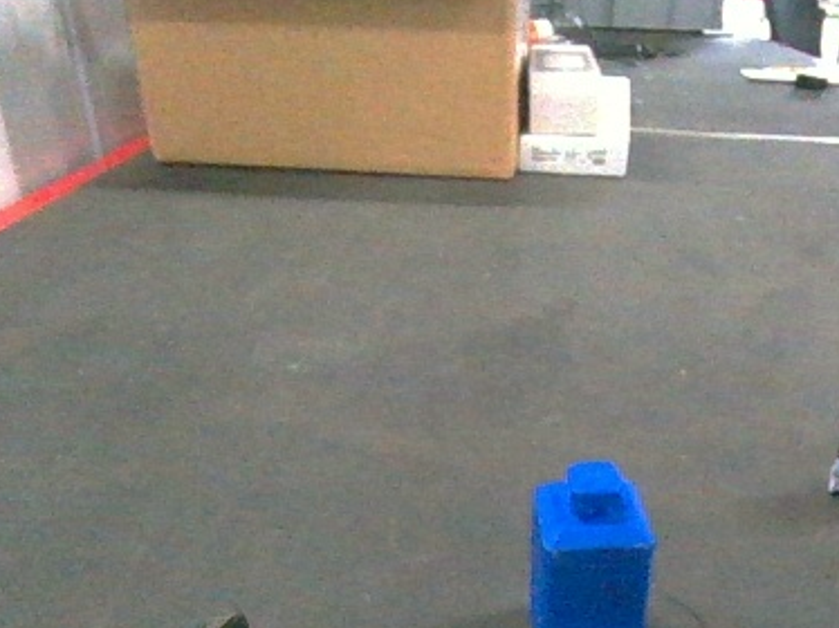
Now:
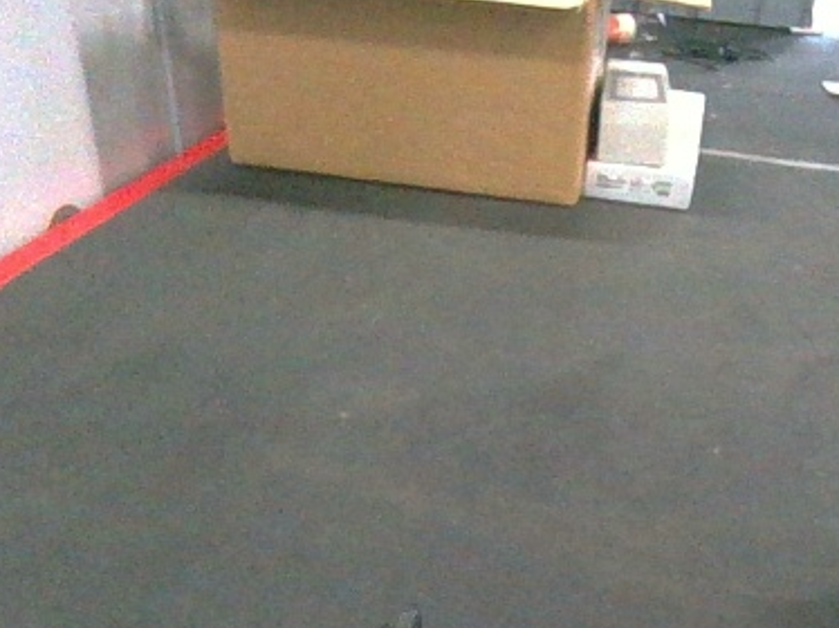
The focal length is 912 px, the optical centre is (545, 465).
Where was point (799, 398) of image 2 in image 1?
[758, 324]
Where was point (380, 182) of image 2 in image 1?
[310, 169]
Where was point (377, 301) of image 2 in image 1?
[318, 269]
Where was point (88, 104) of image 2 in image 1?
out of view
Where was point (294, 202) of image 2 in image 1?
[223, 191]
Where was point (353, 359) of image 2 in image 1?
[297, 320]
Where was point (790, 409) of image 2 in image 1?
[751, 334]
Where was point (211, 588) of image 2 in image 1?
[164, 530]
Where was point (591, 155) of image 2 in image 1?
[523, 129]
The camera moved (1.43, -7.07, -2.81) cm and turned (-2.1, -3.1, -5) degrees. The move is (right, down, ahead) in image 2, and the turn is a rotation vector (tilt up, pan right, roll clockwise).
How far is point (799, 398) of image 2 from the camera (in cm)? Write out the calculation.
Same point in image 1: (758, 324)
Lens distortion: small
Corrected for the turn = (758, 324) rotated by (2.1, 3.1, 5) degrees = (825, 309)
Shift in y = 309 - 398 = -89 px
Pixels from centre = 309 - 465 = -156 px
Depth = (focal length * move down - pixels from centre * move ahead) / shift = (912 * (-7.07) - (-156) * (-2.81)) / (-89) = (-6447.84 - 438.36) / (-89) = -6886.2 / (-89) = 77.4 cm
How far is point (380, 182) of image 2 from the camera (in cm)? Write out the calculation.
Same point in image 1: (310, 169)
Lens distortion: small
Corrected for the turn = (310, 169) rotated by (2.1, 3.1, 5) degrees = (387, 118)
Shift in y = 118 - 182 = -64 px
Pixels from centre = 118 - 465 = -347 px
Depth = (focal length * move down - pixels from centre * move ahead) / shift = (912 * (-7.07) - (-347) * (-2.81)) / (-64) = (-6447.84 - 975.07) / (-64) = -7422.91 / (-64) = 116.0 cm
